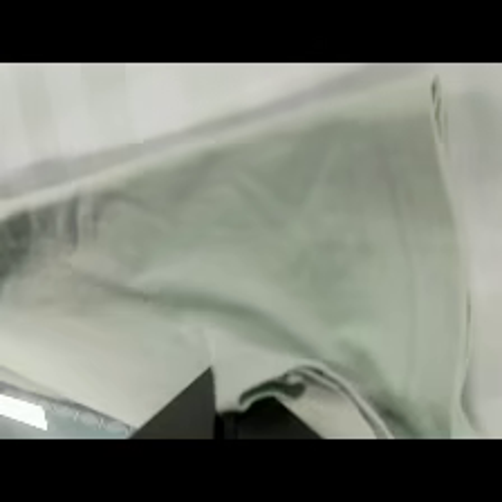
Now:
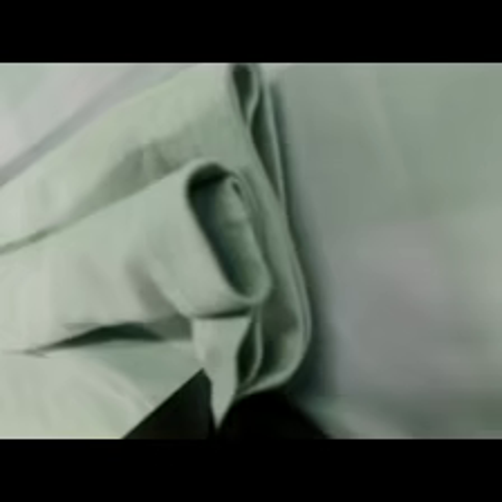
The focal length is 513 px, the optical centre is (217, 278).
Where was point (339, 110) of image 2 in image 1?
out of view
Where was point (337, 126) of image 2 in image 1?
out of view
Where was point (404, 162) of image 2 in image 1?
out of view
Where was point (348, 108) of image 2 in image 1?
out of view
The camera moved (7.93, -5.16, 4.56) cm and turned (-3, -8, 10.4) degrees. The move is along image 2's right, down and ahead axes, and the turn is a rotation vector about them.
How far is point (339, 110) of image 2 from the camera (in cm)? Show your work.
In image 1: out of view, so can't triangulate
Depth ≈ 12.2 cm
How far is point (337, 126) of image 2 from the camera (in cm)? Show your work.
In image 1: out of view, so can't triangulate
Depth ≈ 12.4 cm
